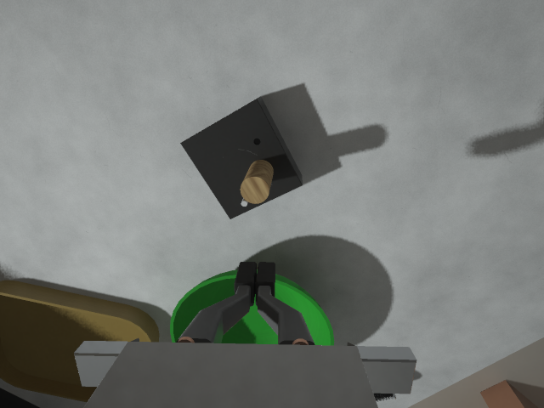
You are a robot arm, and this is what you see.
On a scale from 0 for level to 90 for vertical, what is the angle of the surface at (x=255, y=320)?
0 degrees
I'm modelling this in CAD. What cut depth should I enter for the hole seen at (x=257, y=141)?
0.004 m
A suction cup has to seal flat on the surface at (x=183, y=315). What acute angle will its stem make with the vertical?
64 degrees
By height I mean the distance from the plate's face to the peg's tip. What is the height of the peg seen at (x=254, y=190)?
0.038 m
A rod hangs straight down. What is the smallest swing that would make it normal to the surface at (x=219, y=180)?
0 degrees
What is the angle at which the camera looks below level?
65 degrees
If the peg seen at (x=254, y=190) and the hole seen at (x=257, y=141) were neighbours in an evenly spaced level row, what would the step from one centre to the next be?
0.022 m
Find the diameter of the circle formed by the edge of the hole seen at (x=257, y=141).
0.005 m
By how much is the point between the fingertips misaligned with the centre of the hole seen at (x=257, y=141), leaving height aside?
0.048 m
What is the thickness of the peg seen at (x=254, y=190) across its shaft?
0.018 m
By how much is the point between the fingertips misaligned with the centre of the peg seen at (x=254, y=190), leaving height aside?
0.026 m
